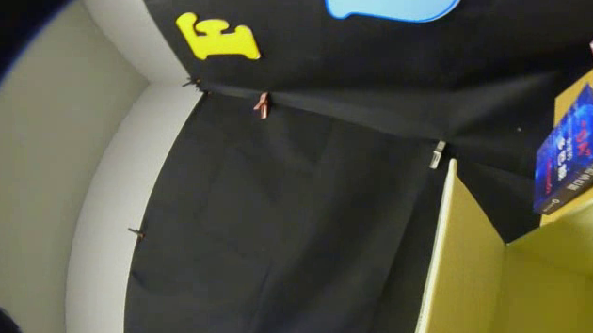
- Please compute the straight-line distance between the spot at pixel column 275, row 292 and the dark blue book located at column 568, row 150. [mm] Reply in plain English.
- I'd say 973 millimetres.
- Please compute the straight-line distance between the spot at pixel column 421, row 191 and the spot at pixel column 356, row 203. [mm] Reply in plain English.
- I'd say 229 millimetres.
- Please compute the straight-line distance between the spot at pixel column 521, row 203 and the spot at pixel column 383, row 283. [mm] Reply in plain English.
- I'd say 574 millimetres.
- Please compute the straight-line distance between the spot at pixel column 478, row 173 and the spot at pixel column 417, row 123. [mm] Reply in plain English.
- I'd say 296 millimetres.
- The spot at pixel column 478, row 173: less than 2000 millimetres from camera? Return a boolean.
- True
